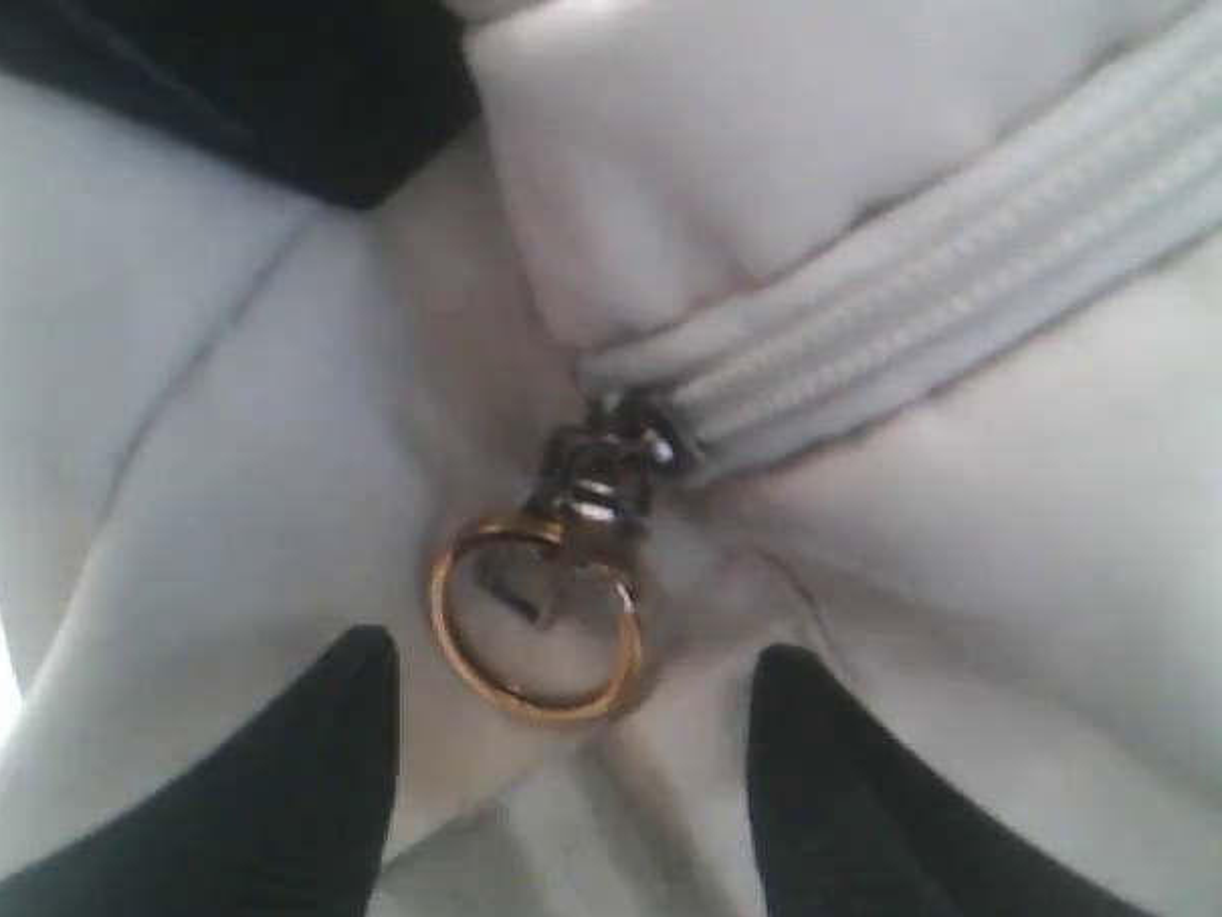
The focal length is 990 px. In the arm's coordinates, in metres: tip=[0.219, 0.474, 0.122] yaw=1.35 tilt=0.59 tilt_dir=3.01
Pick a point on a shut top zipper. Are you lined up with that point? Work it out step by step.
Shut top zipper: pixel (940, 303)
Going straight down, the gripper lands at: (568, 707)
Error right in the image ≈ 0.035 m
Error up in the image ≈ 0.037 m
Image right, in the arm's axes = (cos(yaw), sin(yaw)) = (cos(1.35), sin(1.35)) = (0.219, 0.976)
Image up, in the arm's axes = (-sin(yaw), cos(yaw)) = (-0.976, 0.219)
Move = error right * image right + error up * image up = 0.035 * (0.219, 0.976) + 0.037 * (-0.976, 0.219) = (-0.028, 0.042) m
New position = tip + move = (0.219, 0.474) + (-0.028, 0.042) = (0.191, 0.516) m
Length of the move = sqrt((-0.028)^2 + 0.042^2) = 0.050 m
Lined up (within 0.02 m)? 0.050 >= 0.02, so no
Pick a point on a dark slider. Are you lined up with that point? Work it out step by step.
Dark slider: pixel (606, 475)
Going straight down, the gripper lands at: (568, 707)
Error right in the image ≈ 0.004 m
Error up in the image ≈ 0.023 m
Image right, in the arm's axes = (cos(yaw), sin(yaw)) = (cos(1.35), sin(1.35)) = (0.219, 0.976)
Image up, in the arm's axes = (-sin(yaw), cos(yaw)) = (-0.976, 0.219)
Move = error right * image right + error up * image up = 0.004 * (0.219, 0.976) + 0.023 * (-0.976, 0.219) = (-0.022, 0.009) m
New position = tip + move = (0.219, 0.474) + (-0.022, 0.009) = (0.197, 0.483) m
Length of the move = sqrt((-0.022)^2 + 0.009^2) = 0.024 m
Lined up (within 0.02 m)? 0.024 >= 0.02, so no
